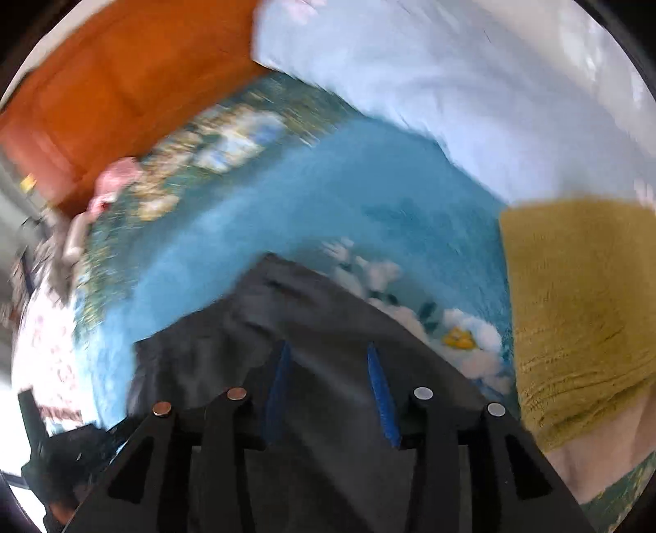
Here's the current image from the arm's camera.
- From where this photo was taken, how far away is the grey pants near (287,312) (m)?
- approximately 0.236 meters
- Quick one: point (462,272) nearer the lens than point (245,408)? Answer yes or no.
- no
